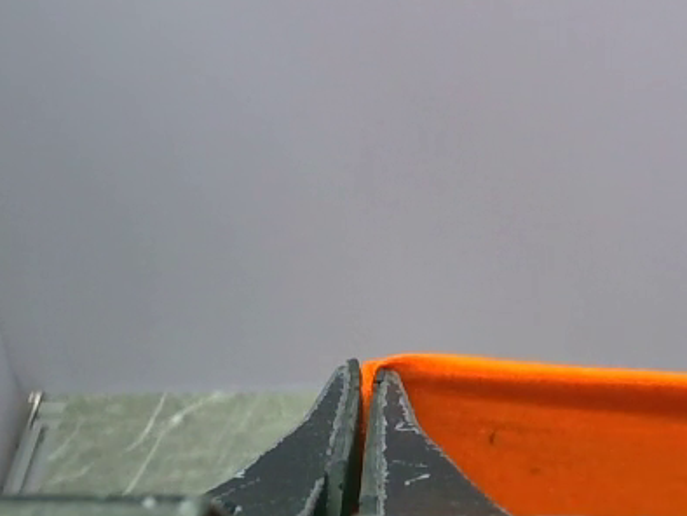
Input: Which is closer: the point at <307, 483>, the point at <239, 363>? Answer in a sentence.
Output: In this photo, of the point at <307, 483> and the point at <239, 363>, the one closer to the camera is the point at <307, 483>.
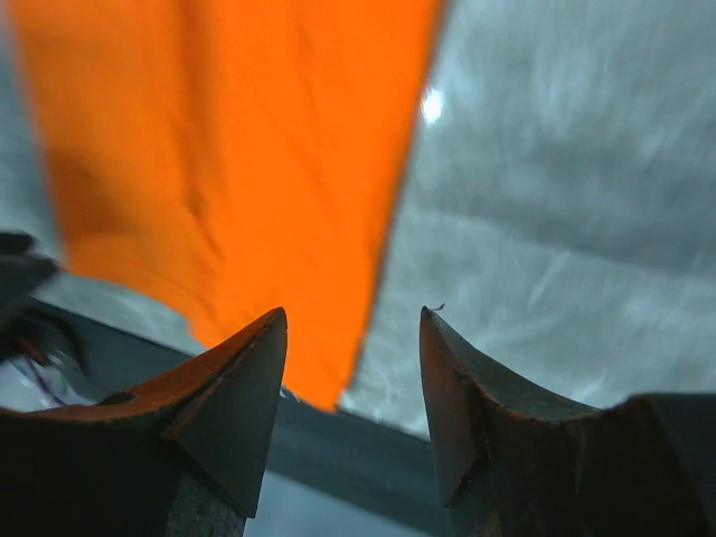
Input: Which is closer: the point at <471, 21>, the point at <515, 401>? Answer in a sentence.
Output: In this photo, of the point at <471, 21> and the point at <515, 401>, the one closer to the camera is the point at <515, 401>.
